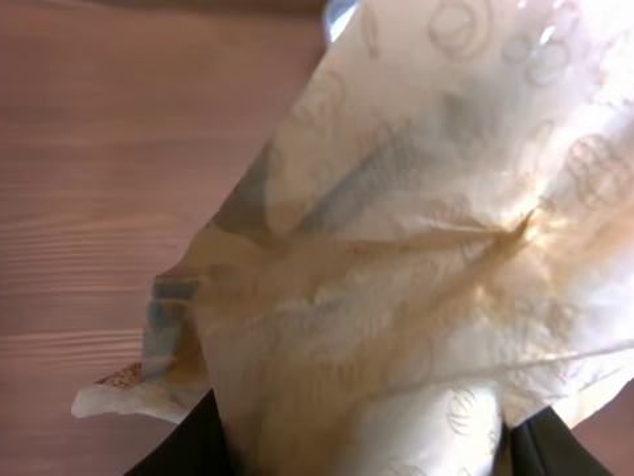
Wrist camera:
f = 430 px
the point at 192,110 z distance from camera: 20 inches.
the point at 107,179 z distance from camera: 19 inches.
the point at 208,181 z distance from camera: 19 inches.
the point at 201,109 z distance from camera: 20 inches.
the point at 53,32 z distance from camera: 20 inches.
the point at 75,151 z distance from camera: 19 inches.
